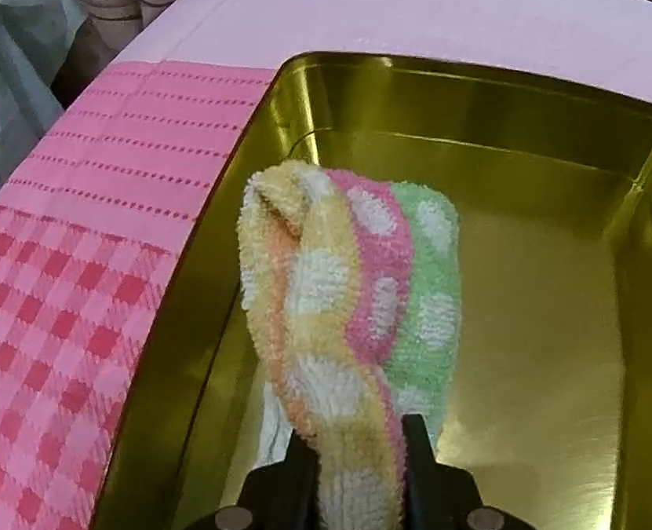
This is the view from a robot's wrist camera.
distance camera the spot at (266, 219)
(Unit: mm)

122 mm

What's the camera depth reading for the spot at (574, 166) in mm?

204 mm

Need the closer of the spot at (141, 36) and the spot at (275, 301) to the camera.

the spot at (275, 301)

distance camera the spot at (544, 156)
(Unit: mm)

207 mm

